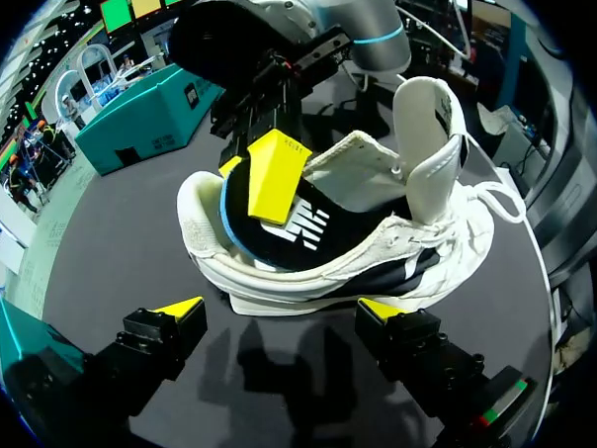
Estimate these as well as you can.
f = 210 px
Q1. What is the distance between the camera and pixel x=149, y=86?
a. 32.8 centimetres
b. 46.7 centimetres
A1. b

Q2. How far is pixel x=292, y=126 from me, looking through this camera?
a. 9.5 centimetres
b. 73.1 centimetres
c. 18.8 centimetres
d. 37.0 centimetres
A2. a

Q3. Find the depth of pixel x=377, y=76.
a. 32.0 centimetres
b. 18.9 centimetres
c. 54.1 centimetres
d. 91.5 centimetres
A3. c

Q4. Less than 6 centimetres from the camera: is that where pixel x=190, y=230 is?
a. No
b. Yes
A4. a

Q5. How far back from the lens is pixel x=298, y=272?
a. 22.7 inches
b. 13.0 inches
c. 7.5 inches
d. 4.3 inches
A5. d

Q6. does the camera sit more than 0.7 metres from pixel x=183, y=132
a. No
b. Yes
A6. a

